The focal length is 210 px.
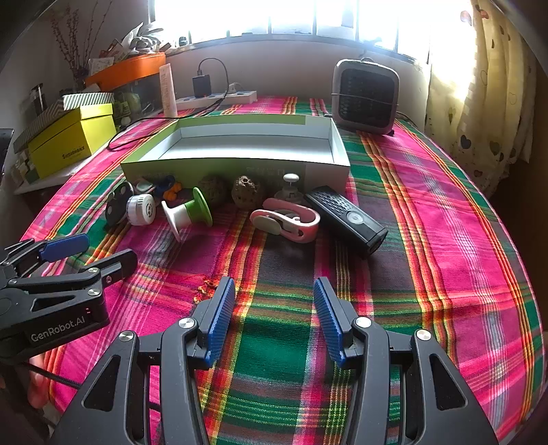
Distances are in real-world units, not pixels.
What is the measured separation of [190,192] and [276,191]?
8.6cm

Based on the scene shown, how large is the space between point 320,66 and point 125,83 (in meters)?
0.59

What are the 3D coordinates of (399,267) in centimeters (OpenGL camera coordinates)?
(9.4, -2.8, -13.4)

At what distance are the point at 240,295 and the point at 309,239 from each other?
0.201 ft

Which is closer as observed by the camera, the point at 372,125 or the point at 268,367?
the point at 268,367

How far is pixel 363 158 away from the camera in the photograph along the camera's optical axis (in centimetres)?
24.9

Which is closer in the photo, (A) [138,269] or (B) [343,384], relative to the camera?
(B) [343,384]

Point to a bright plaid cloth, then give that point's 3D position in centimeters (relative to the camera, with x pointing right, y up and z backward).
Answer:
(427, 205), at (17.0, 2.7, -18.4)

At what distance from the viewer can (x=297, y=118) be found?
0.27m

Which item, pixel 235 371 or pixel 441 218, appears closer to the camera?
pixel 235 371

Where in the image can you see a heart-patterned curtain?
[480,102]

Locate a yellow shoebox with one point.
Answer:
(71, 144)

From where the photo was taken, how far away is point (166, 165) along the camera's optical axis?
7.14 inches

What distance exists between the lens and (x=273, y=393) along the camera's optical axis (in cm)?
8.3

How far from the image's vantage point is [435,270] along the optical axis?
0.13 m

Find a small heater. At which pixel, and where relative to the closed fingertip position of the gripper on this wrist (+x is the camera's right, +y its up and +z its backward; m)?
(366, 96), offset (0.156, 0.260, -0.146)

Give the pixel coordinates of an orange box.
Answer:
(126,70)

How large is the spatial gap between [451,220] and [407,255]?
0.322ft

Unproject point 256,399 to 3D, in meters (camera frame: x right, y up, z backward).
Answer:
(-0.008, -0.085, -0.080)

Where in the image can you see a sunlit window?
(308, 17)

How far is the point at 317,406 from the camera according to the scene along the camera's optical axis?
0.08 meters

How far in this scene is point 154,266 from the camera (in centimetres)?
13.8

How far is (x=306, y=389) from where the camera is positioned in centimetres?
8.4
